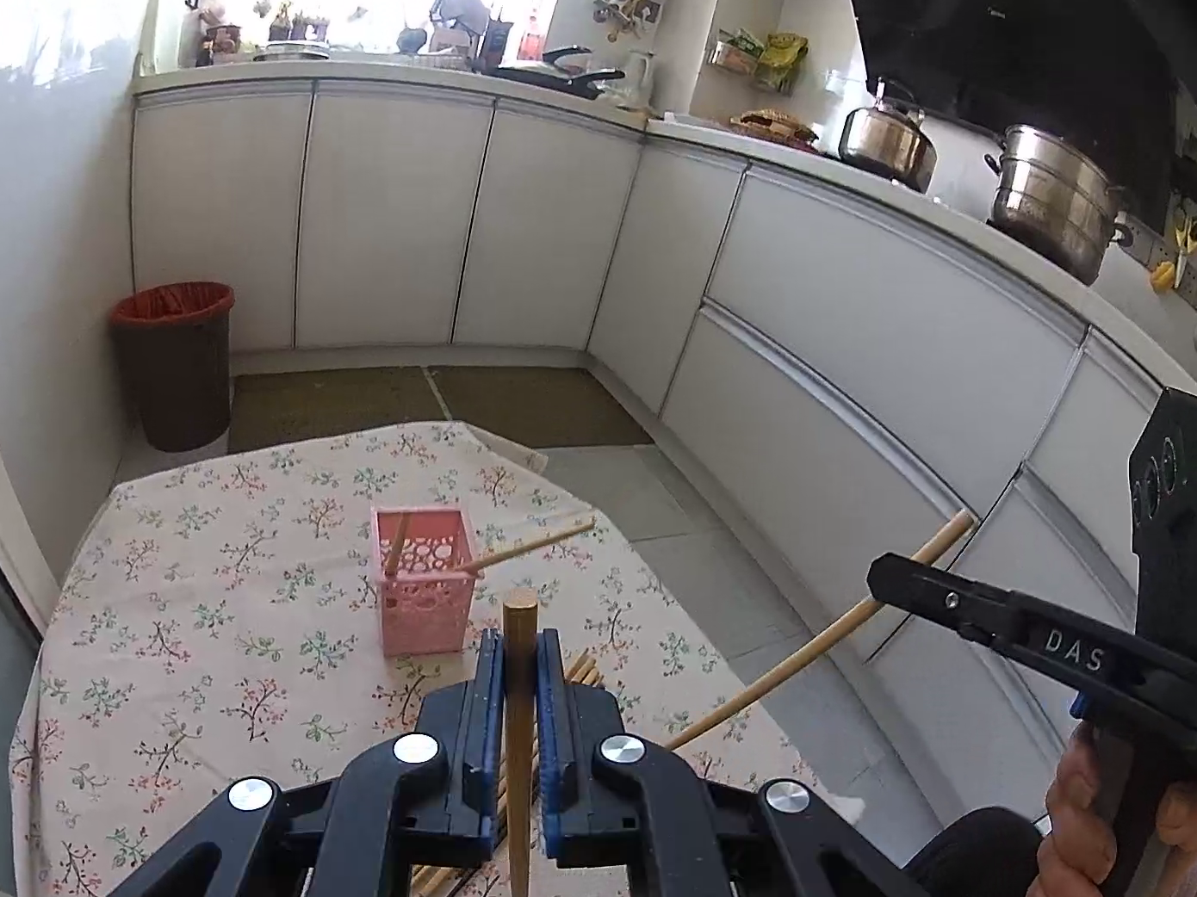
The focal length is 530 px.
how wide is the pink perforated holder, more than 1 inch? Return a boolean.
true
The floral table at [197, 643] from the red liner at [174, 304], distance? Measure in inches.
35
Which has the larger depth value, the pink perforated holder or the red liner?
red liner
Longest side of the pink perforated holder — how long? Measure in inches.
5
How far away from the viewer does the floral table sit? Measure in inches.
15
